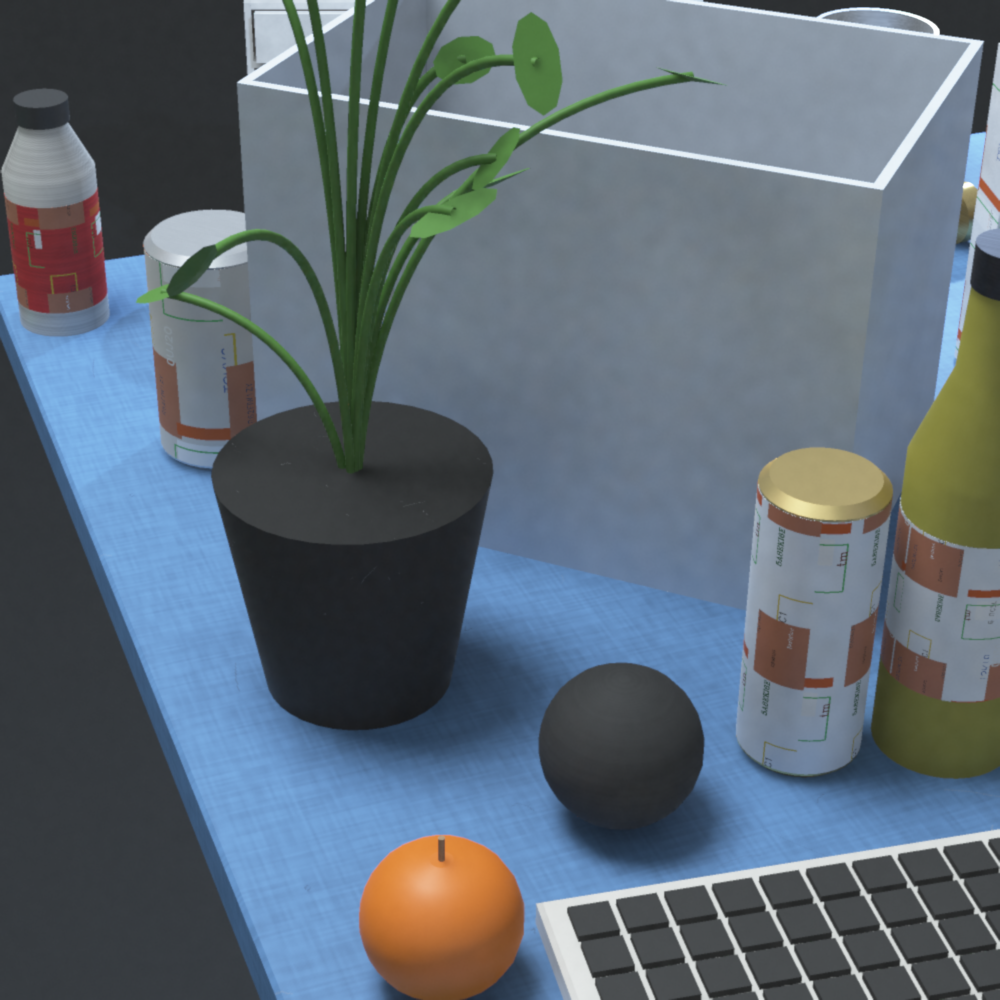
I need to know: is the bottle at (54, 220) nearer the camera than pixel (30, 629) is?
A) No
B) Yes
Answer: B
How far apart, point to point, are the ball at (621, 745) and the bottle at (54, 220)?
A) 62 mm
B) 127 mm
C) 537 mm
D) 261 mm
Answer: C
Find the distance between the can at (200, 339) and the camera.
A) 1024 mm
B) 1543 mm
Answer: A
Between pixel (733, 494) and the ball at (621, 745), which is nearer the lens?
A) the ball at (621, 745)
B) pixel (733, 494)
Answer: A
Which is farther from the spot the photo was taken from, pixel (14, 7) or pixel (582, 909)?
A) pixel (582, 909)
B) pixel (14, 7)
Answer: B
Depth of pixel (621, 5) from the viewer?
A) 389 mm
B) 640 mm
C) 1053 mm
Answer: C
Looking at this photo, what's the depth of pixel (477, 114)?
A) 1117 mm
B) 2426 mm
Answer: A
